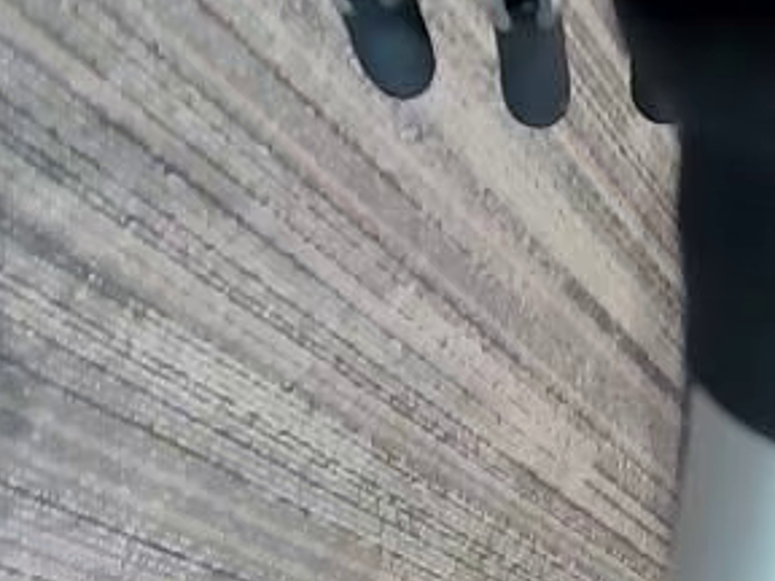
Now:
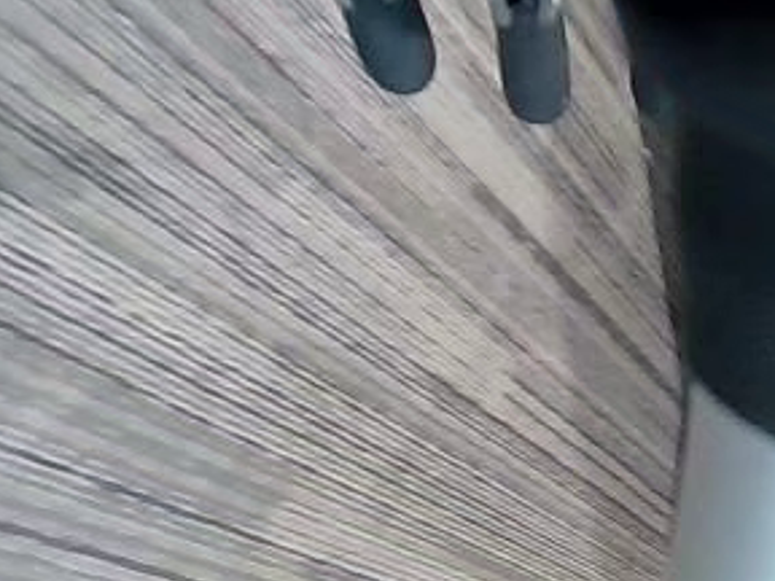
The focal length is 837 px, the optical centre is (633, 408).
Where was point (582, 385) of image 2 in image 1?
[662, 471]
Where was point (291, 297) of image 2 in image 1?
[390, 392]
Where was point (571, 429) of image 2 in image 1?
[649, 515]
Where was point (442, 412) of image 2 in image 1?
[524, 499]
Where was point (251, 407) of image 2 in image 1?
[348, 497]
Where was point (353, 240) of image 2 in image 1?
[454, 342]
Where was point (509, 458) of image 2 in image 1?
[588, 546]
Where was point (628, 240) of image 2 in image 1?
hidden
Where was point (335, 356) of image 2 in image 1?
[426, 447]
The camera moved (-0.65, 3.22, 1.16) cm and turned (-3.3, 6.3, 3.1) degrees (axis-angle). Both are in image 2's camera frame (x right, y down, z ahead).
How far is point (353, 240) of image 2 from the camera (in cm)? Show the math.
In image 1: (454, 342)
Lens distortion: small
Without the rotation = (454, 342) rotated by (3.3, -6.3, -3.1) degrees = (349, 303)
Disparity in y = 303 - 240 = 63 px
Pixels from centre = 303 - 408 = -105 px
Depth = (focal length * move down - pixels from centre * move ahead) / disparity = (837 * 3.22 - (-105) * 1.16) / 63 = (2695.14 - (-121.8)) / 63 = 2816.94 / 63 = 44.7 cm
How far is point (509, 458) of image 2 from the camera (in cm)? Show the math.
In image 1: (588, 546)
Lens distortion: small
Without the rotation = (588, 546) rotated by (3.3, -6.3, -3.1) degrees = (502, 503)
Disparity in y = 503 - 458 = 45 px
Pixels from centre = 503 - 408 = 95 px
Depth = (focal length * move down - pixels from centre * move ahead) / disparity = (837 * 3.22 - 95 * 1.16) / 45 = (2695.14 - 110.2) / 45 = 2584.94 / 45 = 57.4 cm
